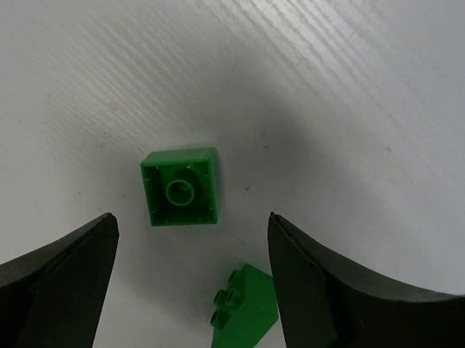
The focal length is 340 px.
Looking at the gripper, you'd find the sloped green lego seen at (246, 317) off to the right in this shot.
To get the sloped green lego seen at (246, 317) to the position of the upside-down square green lego seen at (181, 187), move it in camera terms 3.1 cm to the left, 6.3 cm up and 0.7 cm back.
